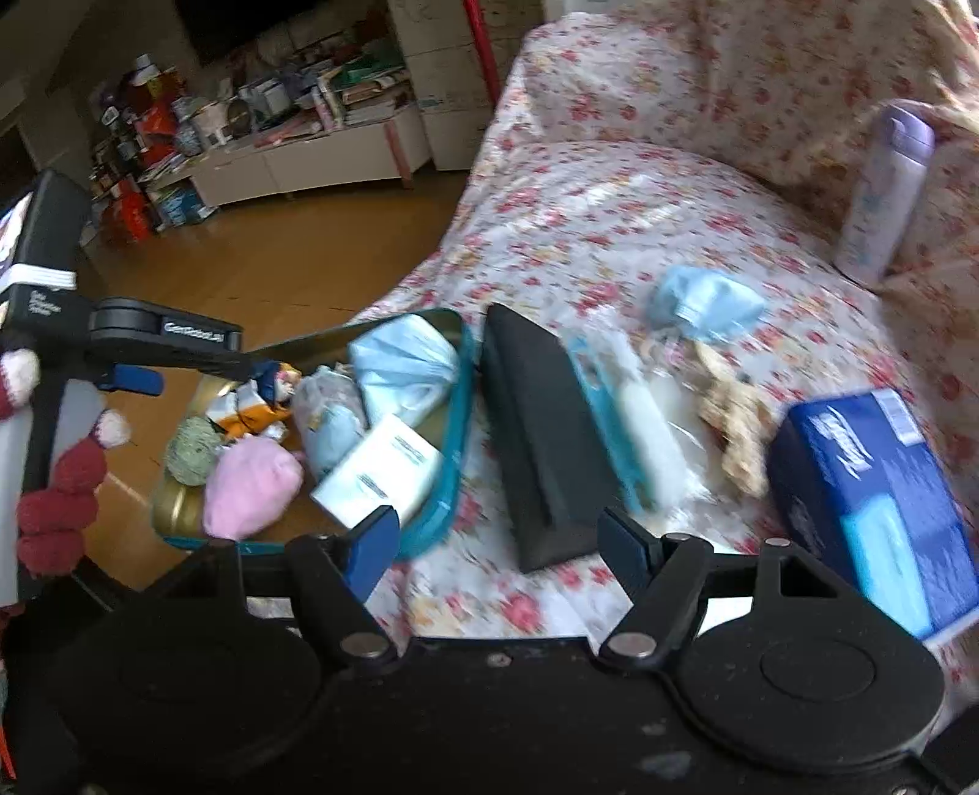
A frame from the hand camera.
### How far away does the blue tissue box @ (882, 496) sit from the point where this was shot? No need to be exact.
0.17 m.

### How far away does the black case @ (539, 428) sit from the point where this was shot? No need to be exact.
0.23 m.

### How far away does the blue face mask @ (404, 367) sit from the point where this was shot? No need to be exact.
0.30 m.

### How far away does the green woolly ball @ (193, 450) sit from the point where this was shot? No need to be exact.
0.32 m.

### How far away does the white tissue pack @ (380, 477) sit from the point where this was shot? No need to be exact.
0.26 m.

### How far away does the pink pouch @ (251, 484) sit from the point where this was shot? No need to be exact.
0.27 m.

